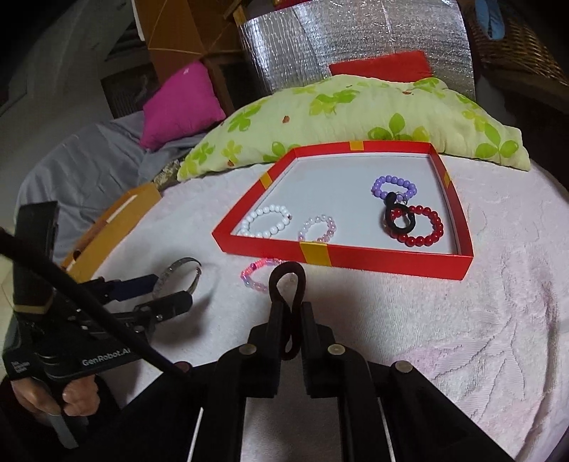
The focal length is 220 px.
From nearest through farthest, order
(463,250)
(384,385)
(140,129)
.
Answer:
(384,385) < (463,250) < (140,129)

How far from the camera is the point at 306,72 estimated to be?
0.752 meters

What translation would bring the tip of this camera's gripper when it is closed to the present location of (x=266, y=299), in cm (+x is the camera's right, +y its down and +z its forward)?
(-2.1, 0.9, 6.9)

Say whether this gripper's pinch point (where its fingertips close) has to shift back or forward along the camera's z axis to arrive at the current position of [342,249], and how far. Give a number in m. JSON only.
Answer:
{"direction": "forward", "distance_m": 0.049}

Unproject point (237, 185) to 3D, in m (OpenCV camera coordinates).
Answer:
(-0.103, -0.131, 0.418)

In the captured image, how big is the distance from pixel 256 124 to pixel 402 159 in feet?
1.071

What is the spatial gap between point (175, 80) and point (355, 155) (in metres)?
0.872

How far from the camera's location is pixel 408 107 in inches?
11.40

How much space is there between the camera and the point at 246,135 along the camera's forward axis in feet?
1.474

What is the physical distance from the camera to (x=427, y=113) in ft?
0.909

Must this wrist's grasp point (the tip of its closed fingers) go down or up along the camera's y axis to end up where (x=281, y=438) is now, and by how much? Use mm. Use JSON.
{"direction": "down", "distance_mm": 91}

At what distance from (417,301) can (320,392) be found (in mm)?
124

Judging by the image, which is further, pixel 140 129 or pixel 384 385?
pixel 140 129

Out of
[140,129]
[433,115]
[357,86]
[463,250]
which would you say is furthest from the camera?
[140,129]

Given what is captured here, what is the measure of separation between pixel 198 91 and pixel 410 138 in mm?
802

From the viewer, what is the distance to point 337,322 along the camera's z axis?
0.161 metres

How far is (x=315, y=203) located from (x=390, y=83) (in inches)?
21.82

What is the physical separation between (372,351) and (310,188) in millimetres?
242

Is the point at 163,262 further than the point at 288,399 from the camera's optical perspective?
Yes

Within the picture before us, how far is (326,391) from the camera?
67mm

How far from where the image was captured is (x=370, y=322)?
0.153m

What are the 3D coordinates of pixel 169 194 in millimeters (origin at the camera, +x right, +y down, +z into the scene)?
(-346, -162, 552)

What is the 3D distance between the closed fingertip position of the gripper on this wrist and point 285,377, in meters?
0.058

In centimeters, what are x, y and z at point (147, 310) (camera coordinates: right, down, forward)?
(-10.3, 4.4, 13.1)

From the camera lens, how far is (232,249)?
0.820ft

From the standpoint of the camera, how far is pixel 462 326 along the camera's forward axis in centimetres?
12.1
